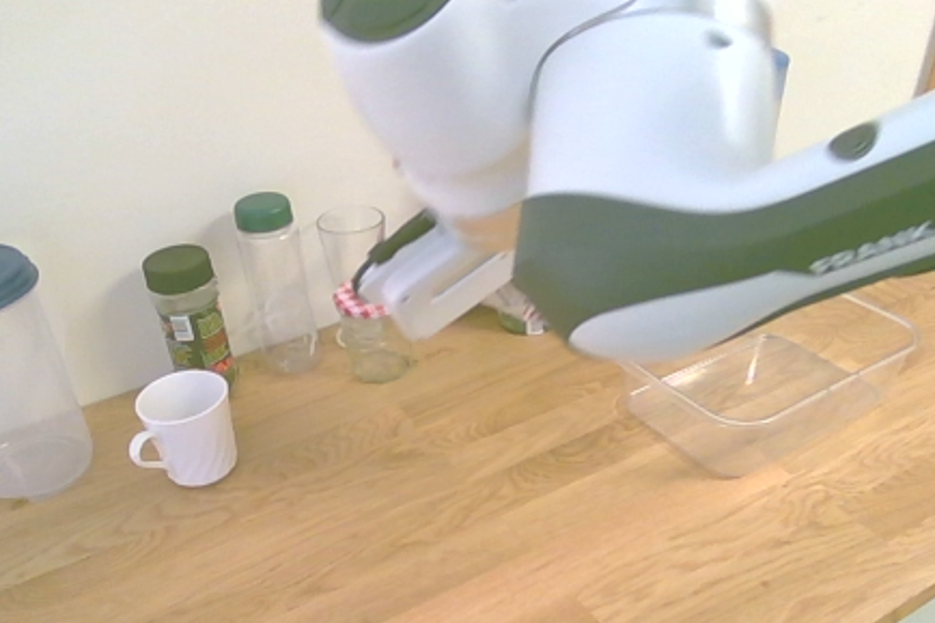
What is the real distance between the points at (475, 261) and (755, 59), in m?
0.215
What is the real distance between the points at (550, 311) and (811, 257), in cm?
9.8
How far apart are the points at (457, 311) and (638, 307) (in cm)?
24.2
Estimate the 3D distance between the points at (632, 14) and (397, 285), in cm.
21.0
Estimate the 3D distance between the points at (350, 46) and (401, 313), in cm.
19.4
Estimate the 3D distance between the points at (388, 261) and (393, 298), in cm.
2.6
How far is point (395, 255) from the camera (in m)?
0.471
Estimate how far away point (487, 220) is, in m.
0.426
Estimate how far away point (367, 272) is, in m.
0.477
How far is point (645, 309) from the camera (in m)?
0.304
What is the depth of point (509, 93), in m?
0.341
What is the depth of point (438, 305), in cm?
51.7
